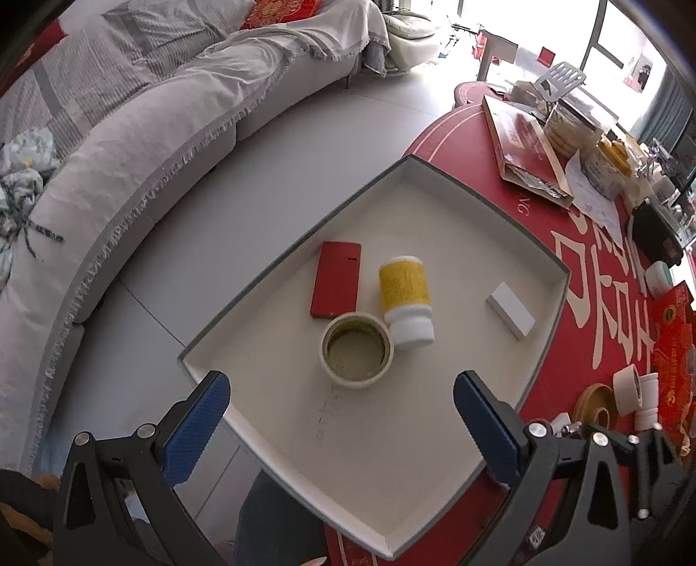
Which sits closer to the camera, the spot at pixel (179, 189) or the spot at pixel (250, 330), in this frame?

I'd say the spot at pixel (250, 330).

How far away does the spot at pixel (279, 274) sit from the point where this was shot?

The spot at pixel (279, 274) sits about 8.4 in away.

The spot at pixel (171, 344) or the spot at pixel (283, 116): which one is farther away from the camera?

Looks like the spot at pixel (283, 116).

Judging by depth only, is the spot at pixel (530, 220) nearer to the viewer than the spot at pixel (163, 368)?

yes

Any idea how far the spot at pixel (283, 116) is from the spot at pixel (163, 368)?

Roughly 48.3 in in a straight line.

